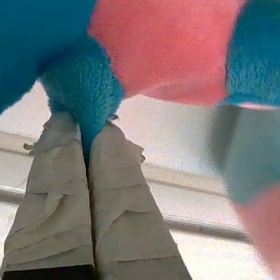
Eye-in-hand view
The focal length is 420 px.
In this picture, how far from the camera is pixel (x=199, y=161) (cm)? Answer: 30.1 cm.
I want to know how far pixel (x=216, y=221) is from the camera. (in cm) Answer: 32.1 cm.
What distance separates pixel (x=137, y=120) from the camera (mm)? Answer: 269 mm.
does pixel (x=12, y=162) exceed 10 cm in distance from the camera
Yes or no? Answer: Yes.
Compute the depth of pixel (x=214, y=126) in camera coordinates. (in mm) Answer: 295 mm.
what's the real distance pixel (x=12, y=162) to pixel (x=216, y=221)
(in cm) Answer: 15.8 cm.
